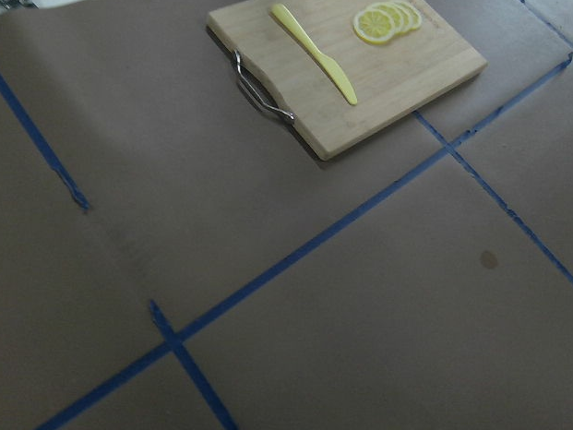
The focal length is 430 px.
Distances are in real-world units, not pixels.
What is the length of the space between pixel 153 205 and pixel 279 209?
0.409 feet

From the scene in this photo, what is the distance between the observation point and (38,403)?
1.044 feet

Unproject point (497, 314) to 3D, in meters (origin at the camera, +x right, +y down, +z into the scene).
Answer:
(0.226, 0.106, 0.459)

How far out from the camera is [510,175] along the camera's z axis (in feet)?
1.828

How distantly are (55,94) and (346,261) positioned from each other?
343 millimetres

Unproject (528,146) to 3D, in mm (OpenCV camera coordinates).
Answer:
(332, -94, 592)

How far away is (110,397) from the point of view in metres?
0.332

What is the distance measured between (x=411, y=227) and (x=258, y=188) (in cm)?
17.7

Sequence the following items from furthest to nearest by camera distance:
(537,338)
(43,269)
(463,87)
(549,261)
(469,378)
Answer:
(463,87) → (549,261) → (537,338) → (469,378) → (43,269)

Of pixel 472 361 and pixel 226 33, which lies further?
pixel 226 33

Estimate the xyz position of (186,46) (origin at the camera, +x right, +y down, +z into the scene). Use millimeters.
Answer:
(-118, -200, 510)

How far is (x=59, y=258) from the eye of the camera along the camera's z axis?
367 millimetres

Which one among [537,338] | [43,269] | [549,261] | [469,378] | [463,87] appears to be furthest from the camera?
[463,87]

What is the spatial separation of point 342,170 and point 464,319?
0.205 m

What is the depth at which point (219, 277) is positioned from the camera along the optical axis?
0.397 m

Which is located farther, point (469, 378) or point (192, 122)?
point (192, 122)

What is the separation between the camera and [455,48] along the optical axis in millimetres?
617

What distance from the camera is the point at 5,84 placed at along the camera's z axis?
0.427m

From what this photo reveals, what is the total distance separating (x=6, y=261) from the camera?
1.167 feet

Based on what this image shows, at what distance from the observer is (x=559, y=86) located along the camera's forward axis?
2.208 feet

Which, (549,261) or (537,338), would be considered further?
(549,261)

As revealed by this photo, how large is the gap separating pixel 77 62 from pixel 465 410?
1.735 ft

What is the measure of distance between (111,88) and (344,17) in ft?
1.052
